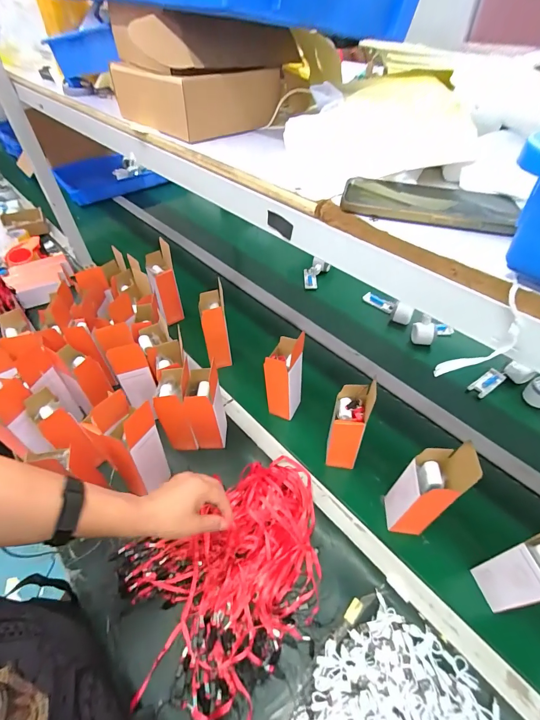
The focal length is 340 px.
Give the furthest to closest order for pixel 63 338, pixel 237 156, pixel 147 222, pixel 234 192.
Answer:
pixel 147 222
pixel 63 338
pixel 237 156
pixel 234 192

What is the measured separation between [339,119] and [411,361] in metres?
0.70

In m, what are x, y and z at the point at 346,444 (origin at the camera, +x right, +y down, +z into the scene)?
(0.147, 0.163, 0.662)

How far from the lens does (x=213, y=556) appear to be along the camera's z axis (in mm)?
598

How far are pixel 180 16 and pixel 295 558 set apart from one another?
2.538ft

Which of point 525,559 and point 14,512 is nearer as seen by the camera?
point 14,512

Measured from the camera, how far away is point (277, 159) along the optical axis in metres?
0.52

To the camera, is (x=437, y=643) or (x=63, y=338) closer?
(x=437, y=643)

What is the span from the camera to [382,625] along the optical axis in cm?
53.2

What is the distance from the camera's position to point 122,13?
450 mm

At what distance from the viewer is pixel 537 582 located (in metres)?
0.45

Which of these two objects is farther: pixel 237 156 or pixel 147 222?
pixel 147 222

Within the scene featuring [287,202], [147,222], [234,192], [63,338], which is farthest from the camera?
[147,222]

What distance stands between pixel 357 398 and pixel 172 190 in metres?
1.57

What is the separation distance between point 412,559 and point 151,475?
505 mm

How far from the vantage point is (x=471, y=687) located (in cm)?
48.6

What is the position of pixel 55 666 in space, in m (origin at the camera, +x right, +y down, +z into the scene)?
(-0.180, 0.256, 0.288)

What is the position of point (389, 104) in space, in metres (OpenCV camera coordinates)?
(0.147, -0.315, 0.424)

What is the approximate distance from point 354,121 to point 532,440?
761 millimetres

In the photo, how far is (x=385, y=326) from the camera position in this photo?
3.442ft

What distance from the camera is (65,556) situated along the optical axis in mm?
604

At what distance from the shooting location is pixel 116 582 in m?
0.58

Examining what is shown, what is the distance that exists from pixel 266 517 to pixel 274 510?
1.9cm
